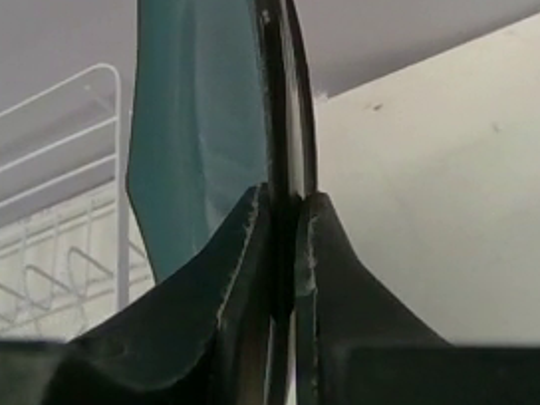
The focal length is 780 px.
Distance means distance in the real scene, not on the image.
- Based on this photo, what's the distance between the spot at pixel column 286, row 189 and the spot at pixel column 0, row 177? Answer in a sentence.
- The Euclidean distance from the spot at pixel column 286, row 189 to the spot at pixel column 0, row 177 measures 48.4 cm.
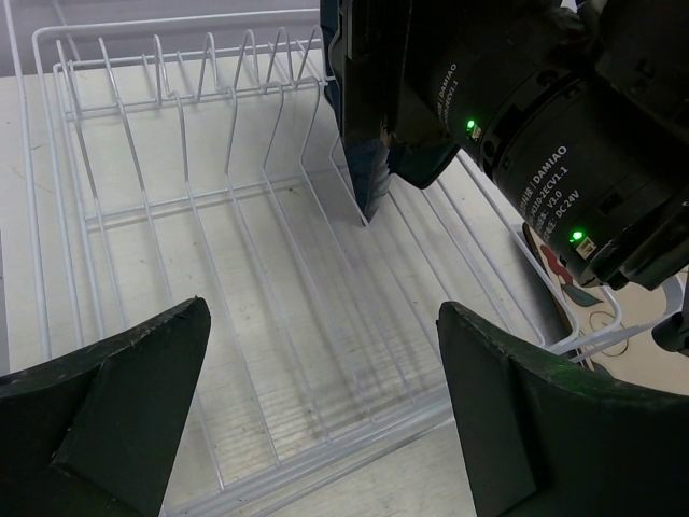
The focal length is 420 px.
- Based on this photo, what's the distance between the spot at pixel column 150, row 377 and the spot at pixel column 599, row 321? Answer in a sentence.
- The Euclidean distance from the spot at pixel column 150, row 377 to the spot at pixel column 599, row 321 measures 33.7 cm.
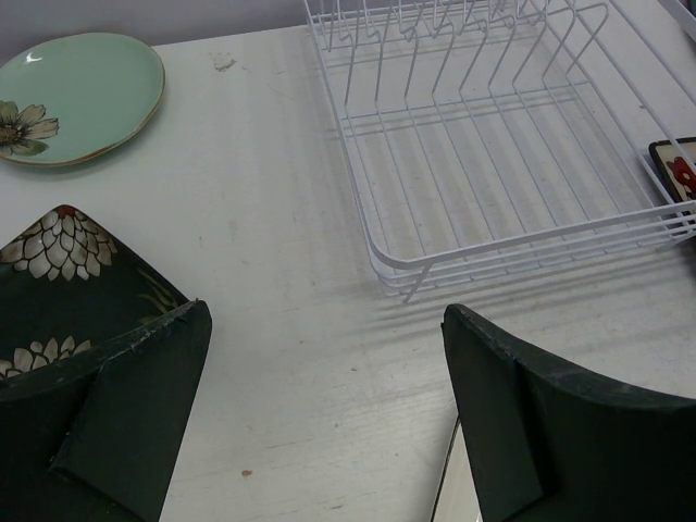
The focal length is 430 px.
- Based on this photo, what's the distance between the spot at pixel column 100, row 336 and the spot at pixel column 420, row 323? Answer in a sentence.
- The Euclidean distance from the spot at pixel column 100, row 336 to the spot at pixel column 420, row 323 measures 25.7 cm.
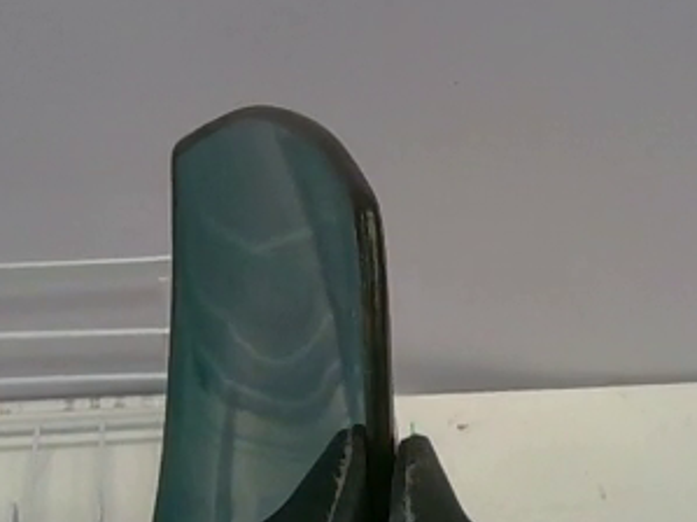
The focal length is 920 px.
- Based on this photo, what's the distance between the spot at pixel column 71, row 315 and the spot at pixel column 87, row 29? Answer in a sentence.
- The Euclidean distance from the spot at pixel column 71, row 315 to the spot at pixel column 87, row 29 measures 15.4 cm.
